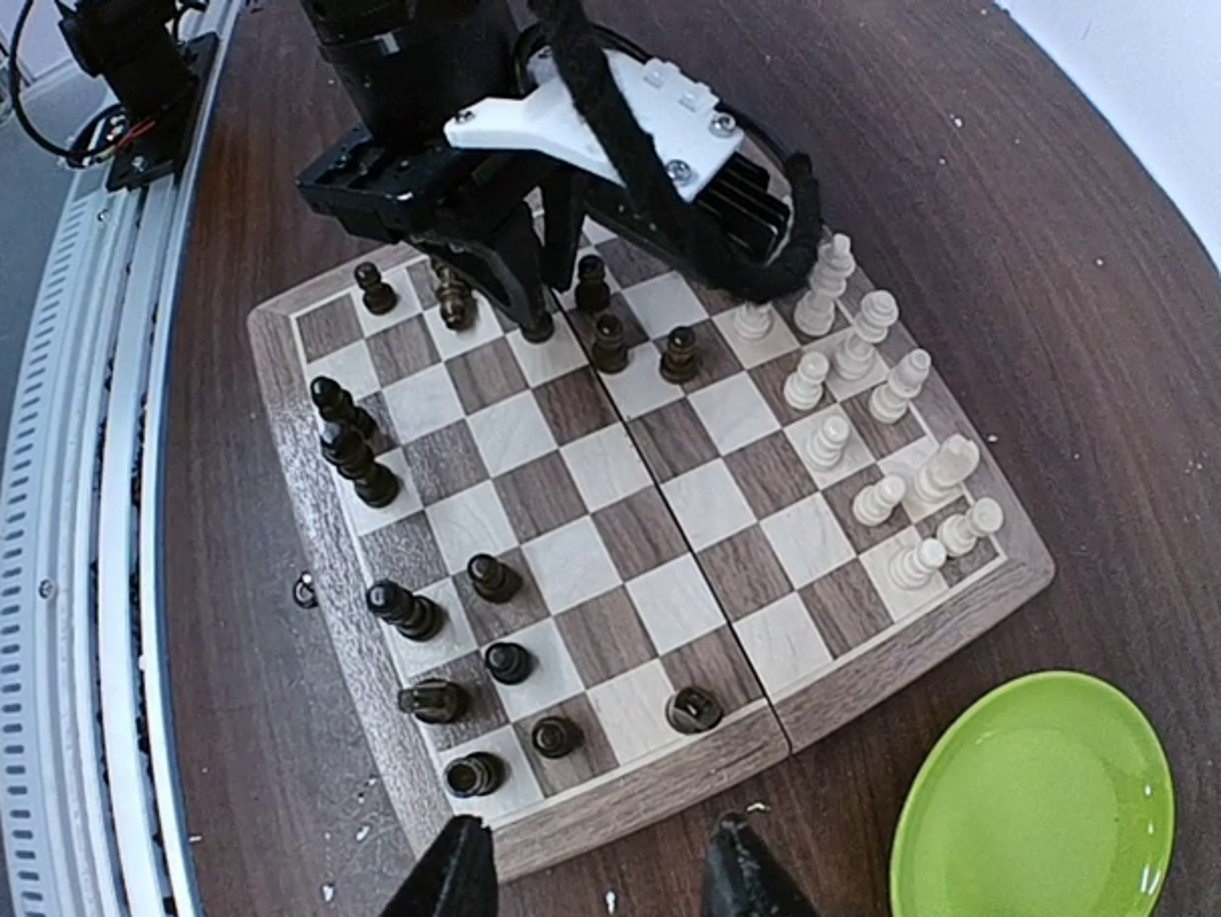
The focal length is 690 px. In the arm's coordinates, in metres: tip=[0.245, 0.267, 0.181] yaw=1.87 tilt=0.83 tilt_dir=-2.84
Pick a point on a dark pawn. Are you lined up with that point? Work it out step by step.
Dark pawn: at (377, 293)
Where the gripper would land if it went straight down: (604, 798)
Error right in the picture ≈ -0.098 m
Error up in the picture ≈ 0.214 m
Picture right, in the arm's axes = (cos(yaw), sin(yaw)) = (cos(1.87), sin(1.87)) = (-0.295, 0.956)
Picture up, in the arm's axes = (-sin(yaw), cos(yaw)) = (-0.956, -0.295)
Move = error right × picture right + error up × picture up = -0.098 × (-0.295, 0.956) + 0.214 × (-0.956, -0.295) = (-0.176, -0.157) m
Goal = tip + move = (0.245, 0.267) + (-0.176, -0.157) = (0.069, 0.110) m
Distance to move = √((-0.176)² + (-0.157)²) = 0.236 m
Lined up (within 0.02 m)? 0.236 ≥ 0.02, so no
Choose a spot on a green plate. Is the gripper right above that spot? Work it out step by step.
Green plate: at (1040, 815)
Where the gripper would land if it went straight down: (604, 798)
Error right in the picture ≈ 0.189 m
Error up in the picture ≈ -0.032 m
Picture right, in the arm's axes = (cos(yaw), sin(yaw)) = (cos(1.87), sin(1.87)) = (-0.295, 0.956)
Picture up, in the arm's axes = (-sin(yaw), cos(yaw)) = (-0.956, -0.295)
Move = error right × picture right + error up × picture up = 0.189 × (-0.295, 0.956) + (-0.032) × (-0.956, -0.295) = (-0.025, 0.190) m
Goal = tip + move = (0.245, 0.267) + (-0.025, 0.190) = (0.220, 0.457) m
Distance to move = √((-0.025)² + 0.190²) = 0.192 m
Lined up (within 0.02 m)? 0.192 ≥ 0.02, so no
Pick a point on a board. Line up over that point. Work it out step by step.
Board: at (663, 518)
Where the gripper would land if it went straight down: (604, 798)
Error right in the picture ≈ 0.025 m
Error up in the picture ≈ 0.104 m
Picture right, in the arm's axes = (cos(yaw), sin(yaw)) = (cos(1.87), sin(1.87)) = (-0.295, 0.956)
Picture up, in the arm's axes = (-sin(yaw), cos(yaw)) = (-0.956, -0.295)
Move = error right × picture right + error up × picture up = 0.025 × (-0.295, 0.956) + 0.104 × (-0.956, -0.295) = (-0.107, -0.007) m
Goal = tip + move = (0.245, 0.267) + (-0.107, -0.007) = (0.138, 0.260) m
Distance to move = √((-0.107)² + (-0.007)²) = 0.107 m
Lined up before moving (within 0.02 m)? 0.107 ≥ 0.02, so no
